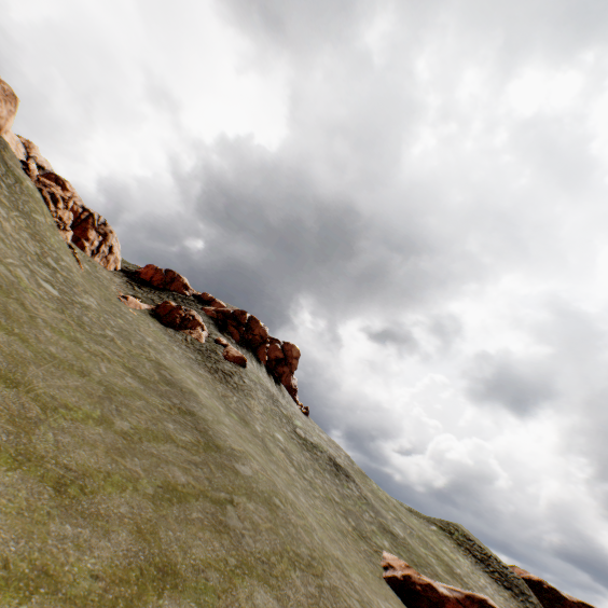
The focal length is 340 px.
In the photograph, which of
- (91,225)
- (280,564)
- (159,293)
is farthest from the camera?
(159,293)

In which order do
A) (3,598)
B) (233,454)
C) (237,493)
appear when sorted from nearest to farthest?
(3,598) → (237,493) → (233,454)

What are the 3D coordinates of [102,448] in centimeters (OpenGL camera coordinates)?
(-639, -465, -1103)

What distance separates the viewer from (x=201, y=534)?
34.4ft

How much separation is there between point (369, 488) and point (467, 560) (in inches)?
771

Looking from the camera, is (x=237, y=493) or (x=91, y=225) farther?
(x=91, y=225)

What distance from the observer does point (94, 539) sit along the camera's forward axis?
7.76 metres

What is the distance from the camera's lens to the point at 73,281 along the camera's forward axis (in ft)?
81.4

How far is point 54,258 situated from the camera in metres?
24.9

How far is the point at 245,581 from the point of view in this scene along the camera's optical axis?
32.2 ft

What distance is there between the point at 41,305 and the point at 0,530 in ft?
45.2

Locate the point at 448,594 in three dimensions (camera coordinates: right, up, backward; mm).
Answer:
(9359, -18784, -21537)

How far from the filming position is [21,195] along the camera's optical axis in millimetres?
26997

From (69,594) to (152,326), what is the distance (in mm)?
29418

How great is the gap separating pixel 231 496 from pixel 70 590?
777 centimetres

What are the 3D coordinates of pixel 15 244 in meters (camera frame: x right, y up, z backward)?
(-16.81, 3.43, -20.68)

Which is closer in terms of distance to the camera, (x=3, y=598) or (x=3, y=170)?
(x=3, y=598)

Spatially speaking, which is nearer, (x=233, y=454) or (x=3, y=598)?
(x=3, y=598)

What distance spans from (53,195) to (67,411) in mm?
31054

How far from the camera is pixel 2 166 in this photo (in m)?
27.3

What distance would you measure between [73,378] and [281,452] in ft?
60.0

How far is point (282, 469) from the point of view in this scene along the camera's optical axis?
78.1ft

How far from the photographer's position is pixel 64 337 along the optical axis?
16203mm
